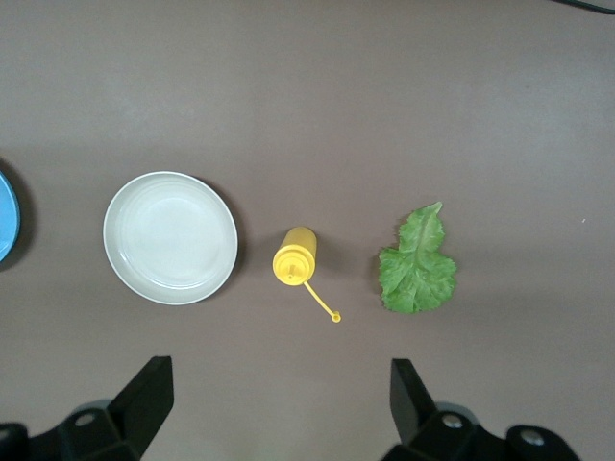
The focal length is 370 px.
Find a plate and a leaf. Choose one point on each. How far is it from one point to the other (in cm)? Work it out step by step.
Plate: pixel (169, 230), depth ≈ 55.5 cm
Leaf: pixel (417, 276), depth ≈ 53.7 cm
Offset across the image ≈ 37.1 cm
Depth offset = 55.5 - 53.7 = 1.8 cm
Straight-line distance = sqrt(offset across the image^2 + depth offset^2) = sqrt(37.1^2 + 1.8^2) = 37.1 cm
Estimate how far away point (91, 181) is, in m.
0.55
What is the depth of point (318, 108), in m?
0.52
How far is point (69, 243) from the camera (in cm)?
57.1
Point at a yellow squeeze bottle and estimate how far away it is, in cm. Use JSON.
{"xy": [295, 256], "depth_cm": 40.7}
